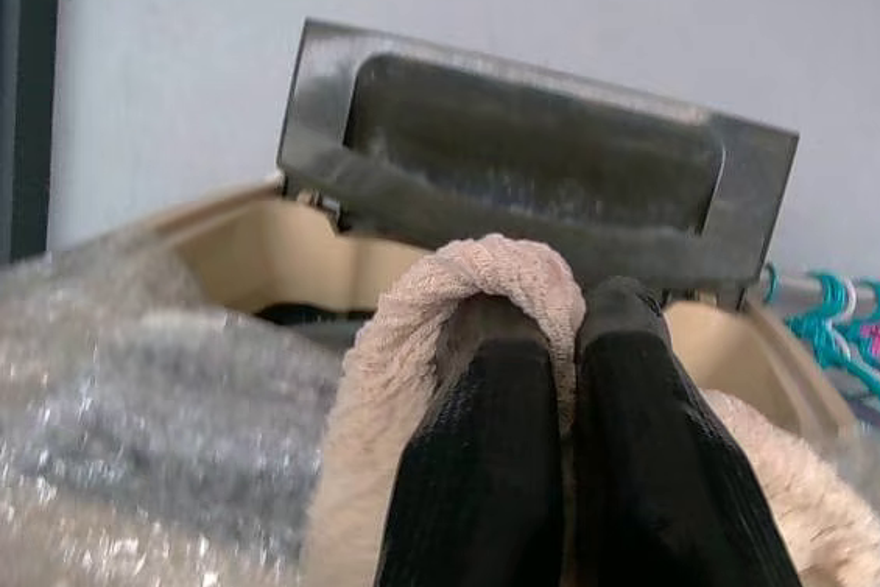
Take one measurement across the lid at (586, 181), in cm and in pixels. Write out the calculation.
Actual span: about 37.2 cm
Opposite edges: (287, 112), (773, 225)
Span in the image = sqrt((773 - 287)^2 + (225 - 112)^2) = 499 px
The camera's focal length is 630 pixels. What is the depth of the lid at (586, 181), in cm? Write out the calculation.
Depth = focal length * actual span / span in the image = 630 * 37.2 / 499 = 47.0 cm
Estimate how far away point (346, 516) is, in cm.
9.9
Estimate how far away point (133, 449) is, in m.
0.226
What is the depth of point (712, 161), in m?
0.452
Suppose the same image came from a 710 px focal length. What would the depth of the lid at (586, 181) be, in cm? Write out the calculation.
Depth = focal length * actual span / span in the image = 710 * 37.2 / 499 = 52.9 cm
